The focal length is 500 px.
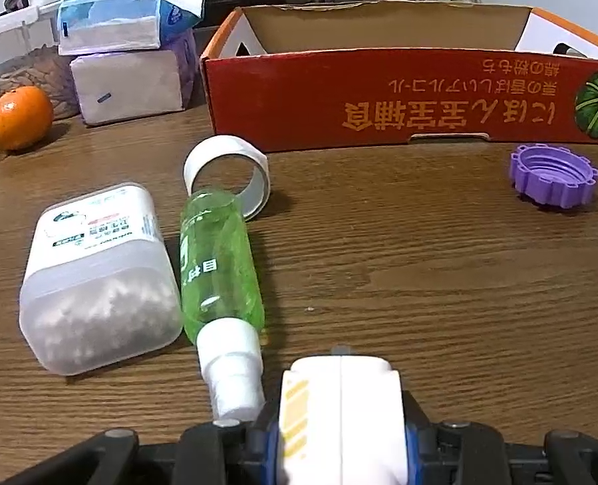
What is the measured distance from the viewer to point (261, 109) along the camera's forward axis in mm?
326

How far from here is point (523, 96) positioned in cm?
31.8

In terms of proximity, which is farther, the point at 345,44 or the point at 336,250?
the point at 345,44

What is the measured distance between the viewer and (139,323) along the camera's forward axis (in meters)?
0.193

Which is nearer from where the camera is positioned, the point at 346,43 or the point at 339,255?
the point at 339,255

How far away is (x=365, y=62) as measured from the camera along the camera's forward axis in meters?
0.307

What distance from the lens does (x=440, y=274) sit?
0.756 ft

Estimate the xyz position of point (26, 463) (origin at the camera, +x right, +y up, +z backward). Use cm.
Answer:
(-10.9, -8.3, -16.0)

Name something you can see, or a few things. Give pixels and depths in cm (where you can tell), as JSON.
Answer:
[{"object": "tape roll", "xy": [227, 175]}, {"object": "green spray bottle", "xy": [221, 262], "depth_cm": 20.1}, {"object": "orange cardboard box", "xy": [426, 102], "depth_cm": 32.4}, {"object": "cotton swab box", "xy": [96, 278], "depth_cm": 18.5}, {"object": "purple lid", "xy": [552, 177], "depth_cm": 26.9}]

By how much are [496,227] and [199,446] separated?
0.217 meters

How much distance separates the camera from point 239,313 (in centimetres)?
18.4

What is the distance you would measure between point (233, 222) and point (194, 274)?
37mm

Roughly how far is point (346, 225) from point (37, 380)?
175 mm

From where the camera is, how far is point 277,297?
0.227 meters

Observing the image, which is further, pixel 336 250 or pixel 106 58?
pixel 106 58

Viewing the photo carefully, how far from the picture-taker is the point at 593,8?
3.547 feet

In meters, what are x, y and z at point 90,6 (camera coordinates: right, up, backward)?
(-0.187, 0.209, -0.377)

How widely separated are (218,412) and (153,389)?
1.78 inches
